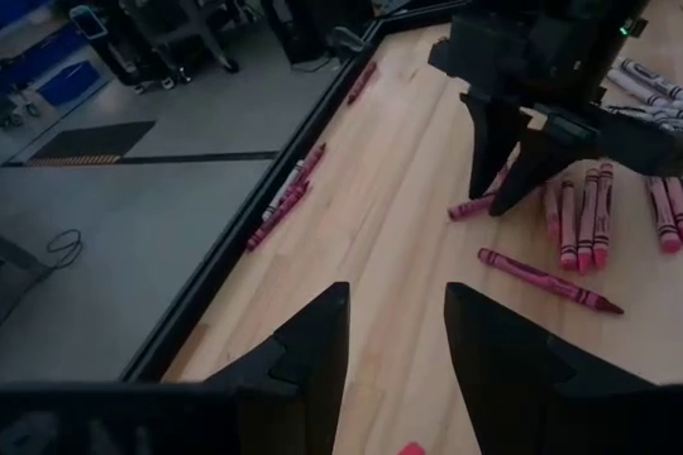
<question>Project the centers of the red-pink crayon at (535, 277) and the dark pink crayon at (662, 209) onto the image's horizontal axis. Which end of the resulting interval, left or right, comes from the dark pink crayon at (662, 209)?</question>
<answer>right</answer>
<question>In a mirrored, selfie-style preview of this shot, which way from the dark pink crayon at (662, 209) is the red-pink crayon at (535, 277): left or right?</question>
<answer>right</answer>
